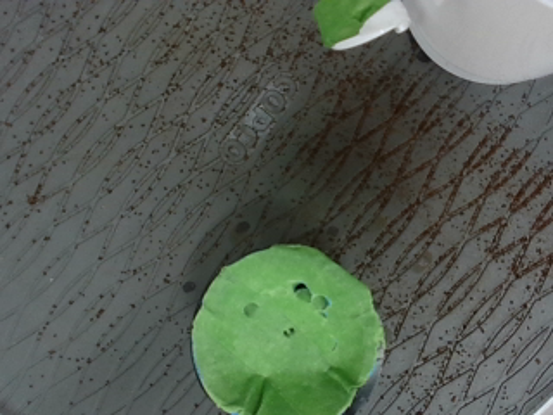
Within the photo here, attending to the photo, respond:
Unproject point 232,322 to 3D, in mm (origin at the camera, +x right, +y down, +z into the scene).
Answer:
(-14, 32, 145)

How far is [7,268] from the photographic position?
18.4cm

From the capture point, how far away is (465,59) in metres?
0.158

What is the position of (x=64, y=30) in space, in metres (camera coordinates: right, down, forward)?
(-0.075, -0.060, 0.181)

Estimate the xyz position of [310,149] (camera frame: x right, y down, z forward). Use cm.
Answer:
(0.9, -2.0, 18.1)

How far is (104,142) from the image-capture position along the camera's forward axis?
18.2 cm

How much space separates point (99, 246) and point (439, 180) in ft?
0.388

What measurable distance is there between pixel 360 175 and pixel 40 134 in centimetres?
11.0

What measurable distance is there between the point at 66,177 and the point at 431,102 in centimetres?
12.7

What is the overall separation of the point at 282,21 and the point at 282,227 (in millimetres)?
70

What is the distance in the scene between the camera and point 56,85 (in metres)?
0.182

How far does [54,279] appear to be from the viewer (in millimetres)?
183

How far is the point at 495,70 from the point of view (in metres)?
0.157

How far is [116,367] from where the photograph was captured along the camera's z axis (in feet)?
0.602

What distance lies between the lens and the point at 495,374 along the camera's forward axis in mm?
178

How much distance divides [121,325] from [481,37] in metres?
0.145

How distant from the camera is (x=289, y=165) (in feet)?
0.594

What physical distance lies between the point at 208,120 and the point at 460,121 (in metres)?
0.086
